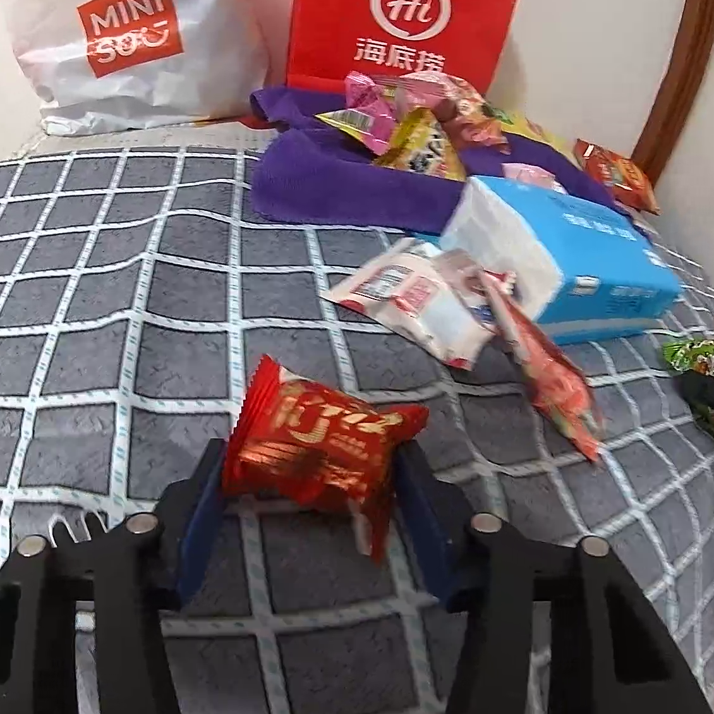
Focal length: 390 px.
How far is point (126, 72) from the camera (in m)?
0.257
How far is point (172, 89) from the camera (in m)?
0.286
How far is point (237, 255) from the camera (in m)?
0.192
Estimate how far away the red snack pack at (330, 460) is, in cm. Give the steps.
Physical span ~ 4.6 cm
Edge pixels: (234, 428), (390, 480)
Span in the image = sqrt((390 - 234)**2 + (480 - 428)**2) = 164 px
Distance = focal length * physical span / span in the image = 390 * 4.6 / 164 = 10.9 cm
